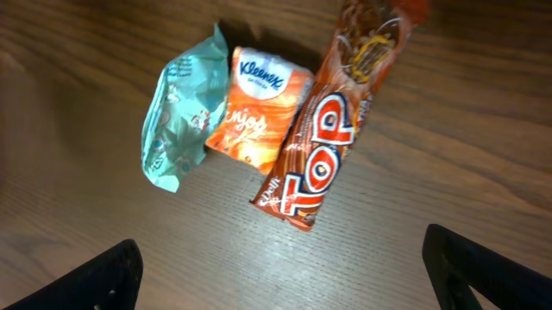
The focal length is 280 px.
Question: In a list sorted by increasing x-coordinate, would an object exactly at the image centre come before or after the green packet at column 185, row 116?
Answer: After

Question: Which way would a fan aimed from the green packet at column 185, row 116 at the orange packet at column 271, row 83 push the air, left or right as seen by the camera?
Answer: Right

